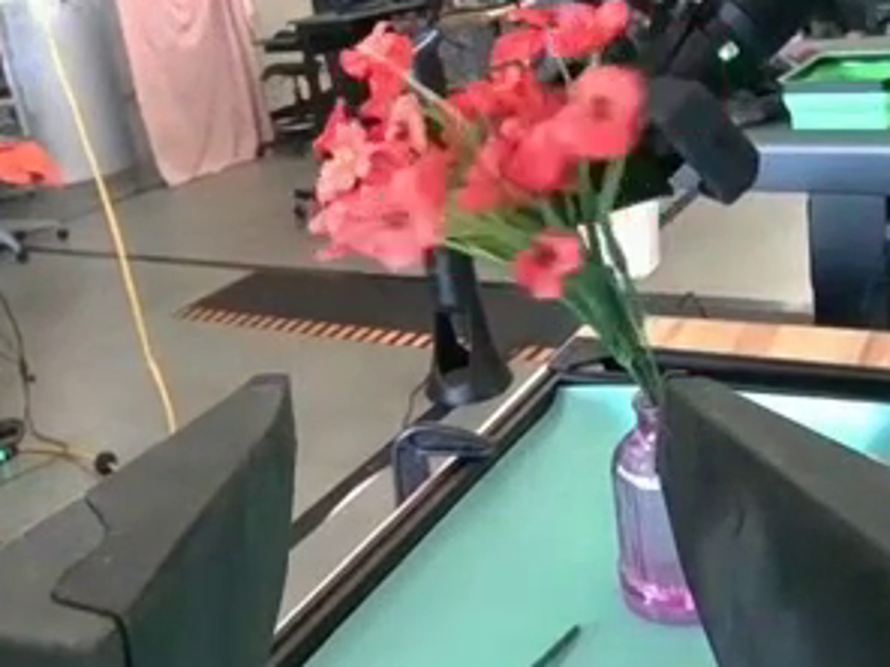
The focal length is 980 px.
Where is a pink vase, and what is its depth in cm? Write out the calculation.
Position in the image: (656, 587)
Endpoints: (627, 437), (662, 622)
Size in the image = sqrt((662 - 627)**2 + (622 - 437)**2) = 188 px
True size ~ 10.7 cm
Depth = focal length * true size / size in the image = 980 * 10.7 / 188 = 55.8 cm
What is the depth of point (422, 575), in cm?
62.0
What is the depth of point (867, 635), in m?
0.067
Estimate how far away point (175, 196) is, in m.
5.638
